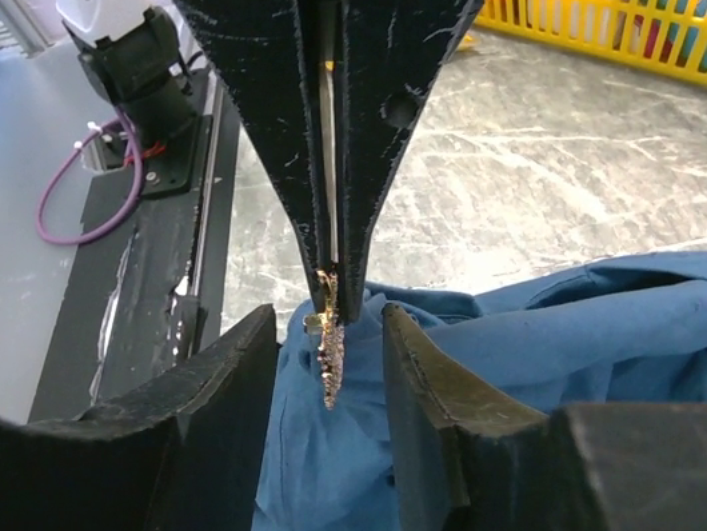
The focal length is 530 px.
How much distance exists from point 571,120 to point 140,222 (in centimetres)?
41.2

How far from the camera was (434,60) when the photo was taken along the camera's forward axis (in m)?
0.09

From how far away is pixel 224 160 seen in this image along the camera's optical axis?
534 mm

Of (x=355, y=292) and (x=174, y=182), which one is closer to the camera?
(x=355, y=292)

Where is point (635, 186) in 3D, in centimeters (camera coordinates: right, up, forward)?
(22.5, 6.3, 41.7)

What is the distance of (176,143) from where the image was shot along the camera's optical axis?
54.7 centimetres

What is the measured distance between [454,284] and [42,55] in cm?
70.1

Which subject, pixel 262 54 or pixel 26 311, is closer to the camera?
pixel 262 54

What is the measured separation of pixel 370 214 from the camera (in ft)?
0.42

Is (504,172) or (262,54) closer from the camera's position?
(262,54)

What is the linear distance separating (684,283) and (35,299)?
20.01 inches

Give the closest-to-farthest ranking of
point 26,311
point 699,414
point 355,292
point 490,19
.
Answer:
point 699,414 < point 355,292 < point 26,311 < point 490,19

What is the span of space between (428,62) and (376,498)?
25.7 cm

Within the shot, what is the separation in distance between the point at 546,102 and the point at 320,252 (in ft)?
1.40

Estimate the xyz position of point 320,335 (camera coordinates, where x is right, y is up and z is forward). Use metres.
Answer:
(-0.009, -0.019, 0.146)

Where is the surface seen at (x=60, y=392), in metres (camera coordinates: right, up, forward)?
(-0.229, -0.099, 0.406)

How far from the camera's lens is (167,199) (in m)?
0.51

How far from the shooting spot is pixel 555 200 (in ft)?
1.39

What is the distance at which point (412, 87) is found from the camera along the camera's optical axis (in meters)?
0.10

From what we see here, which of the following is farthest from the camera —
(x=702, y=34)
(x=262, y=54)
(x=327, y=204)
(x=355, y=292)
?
(x=702, y=34)

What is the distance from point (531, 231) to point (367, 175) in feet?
1.06

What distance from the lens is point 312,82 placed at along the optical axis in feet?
0.33

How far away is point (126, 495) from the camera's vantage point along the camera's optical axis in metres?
0.05
